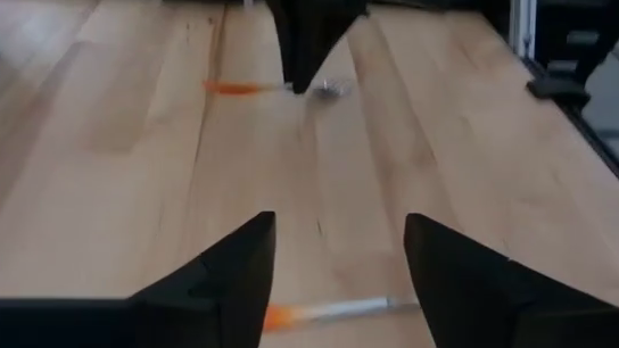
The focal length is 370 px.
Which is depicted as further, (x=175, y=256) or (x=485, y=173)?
(x=485, y=173)

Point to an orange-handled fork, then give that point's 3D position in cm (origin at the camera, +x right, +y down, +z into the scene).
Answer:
(327,311), at (1.0, 7.4, 20.0)

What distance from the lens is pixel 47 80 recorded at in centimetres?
31.4

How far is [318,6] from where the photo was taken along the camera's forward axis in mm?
245

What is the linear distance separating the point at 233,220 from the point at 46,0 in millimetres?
371

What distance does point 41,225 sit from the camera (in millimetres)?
223

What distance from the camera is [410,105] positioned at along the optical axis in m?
0.333

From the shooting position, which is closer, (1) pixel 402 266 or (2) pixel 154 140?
(1) pixel 402 266

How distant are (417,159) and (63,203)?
0.248m

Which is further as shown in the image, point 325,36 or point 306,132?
point 306,132

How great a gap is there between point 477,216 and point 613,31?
454 mm

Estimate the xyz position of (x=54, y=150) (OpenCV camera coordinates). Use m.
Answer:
(-0.183, -0.017, 0.262)

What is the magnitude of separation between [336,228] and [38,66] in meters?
0.303

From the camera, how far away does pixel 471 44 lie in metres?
0.419

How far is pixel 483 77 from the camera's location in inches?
14.74

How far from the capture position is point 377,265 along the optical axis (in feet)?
0.733

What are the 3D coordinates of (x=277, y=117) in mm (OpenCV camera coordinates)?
(-27, -47, 306)

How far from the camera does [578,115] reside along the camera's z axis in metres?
0.344
